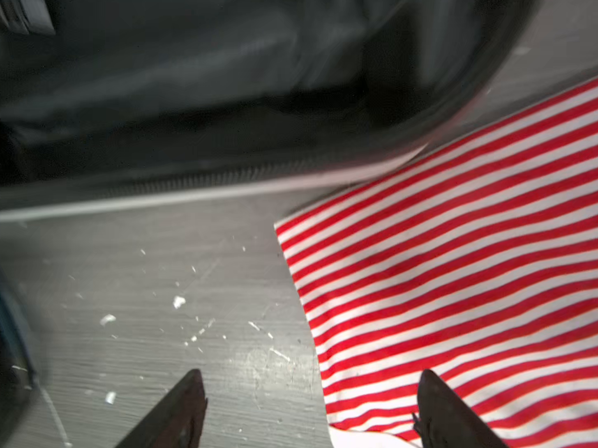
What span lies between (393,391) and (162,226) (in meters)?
0.196

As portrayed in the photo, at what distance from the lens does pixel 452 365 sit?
14.6 centimetres

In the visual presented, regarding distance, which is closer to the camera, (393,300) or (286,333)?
(393,300)

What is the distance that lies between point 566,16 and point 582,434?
0.627ft

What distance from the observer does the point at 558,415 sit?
0.421 ft

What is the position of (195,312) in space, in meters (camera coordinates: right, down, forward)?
(-0.077, 0.062, 0.213)

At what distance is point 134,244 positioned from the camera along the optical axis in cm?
23.5

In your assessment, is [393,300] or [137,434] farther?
[393,300]

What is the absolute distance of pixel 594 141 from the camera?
4.87 inches

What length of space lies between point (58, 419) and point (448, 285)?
0.361 metres

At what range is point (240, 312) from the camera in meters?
0.198

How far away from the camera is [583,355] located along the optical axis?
0.409 ft

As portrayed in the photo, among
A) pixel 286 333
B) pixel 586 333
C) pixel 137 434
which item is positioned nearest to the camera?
pixel 137 434

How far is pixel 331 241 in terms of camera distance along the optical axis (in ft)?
0.563

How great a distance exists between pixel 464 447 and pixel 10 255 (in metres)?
0.407

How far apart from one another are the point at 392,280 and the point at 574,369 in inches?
3.65

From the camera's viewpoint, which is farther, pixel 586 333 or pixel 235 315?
pixel 235 315

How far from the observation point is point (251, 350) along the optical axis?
0.195 metres

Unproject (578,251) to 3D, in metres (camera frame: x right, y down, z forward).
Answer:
(0.136, 0.012, 0.126)

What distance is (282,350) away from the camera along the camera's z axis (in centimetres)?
18.6

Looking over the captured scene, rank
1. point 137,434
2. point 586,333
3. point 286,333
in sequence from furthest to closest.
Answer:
point 286,333
point 586,333
point 137,434

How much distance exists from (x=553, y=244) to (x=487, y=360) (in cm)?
6.5

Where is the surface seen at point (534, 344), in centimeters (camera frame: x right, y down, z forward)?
(11.9, 5.7, 13.2)
